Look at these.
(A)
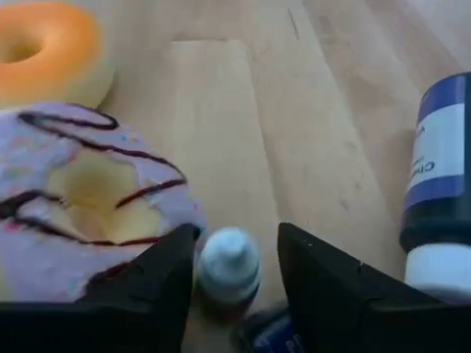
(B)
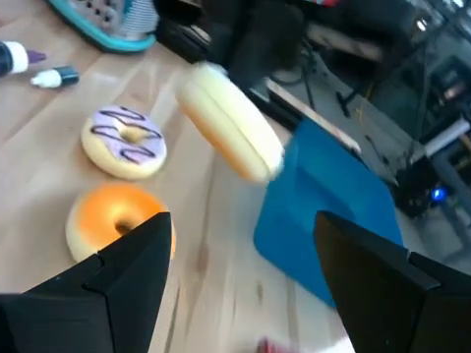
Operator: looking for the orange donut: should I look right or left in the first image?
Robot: left
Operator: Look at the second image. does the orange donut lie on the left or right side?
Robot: left
